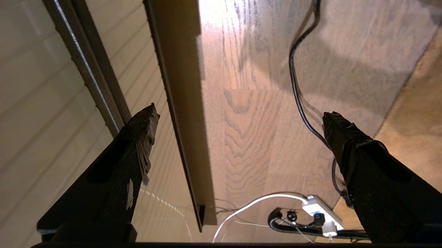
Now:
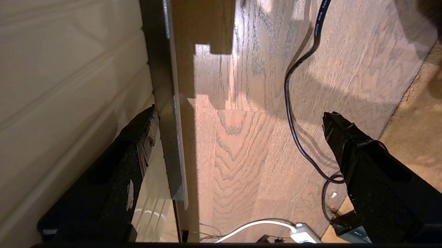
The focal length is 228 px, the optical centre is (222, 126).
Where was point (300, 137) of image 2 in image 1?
[308, 113]
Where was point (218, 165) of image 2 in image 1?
[228, 143]
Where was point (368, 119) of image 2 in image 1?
[378, 90]
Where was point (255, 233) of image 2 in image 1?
[268, 205]
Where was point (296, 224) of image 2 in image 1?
[307, 197]
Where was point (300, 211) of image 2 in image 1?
[311, 184]
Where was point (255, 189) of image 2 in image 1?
[265, 165]
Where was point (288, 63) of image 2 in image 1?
[292, 39]
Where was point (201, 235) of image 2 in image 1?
[217, 209]
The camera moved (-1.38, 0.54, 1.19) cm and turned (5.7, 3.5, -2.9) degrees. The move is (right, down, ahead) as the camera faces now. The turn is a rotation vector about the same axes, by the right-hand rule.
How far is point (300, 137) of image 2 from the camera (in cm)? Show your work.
In image 1: (308, 113)
Lens distortion: small
Without the rotation = (308, 113) rotated by (-5.7, -3.5, 2.9) degrees = (292, 140)
Parallax in x = 292 - 300 = -8 px, too small to triangulate
Estimated depth ≈ 50.7 cm
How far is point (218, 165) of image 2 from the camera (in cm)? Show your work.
In image 1: (228, 143)
Lens distortion: small
Without the rotation = (228, 143) rotated by (-5.7, -3.5, 2.9) degrees = (213, 166)
Parallax in x = 213 - 218 = -5 px, too small to triangulate
Estimated depth ≈ 57.6 cm
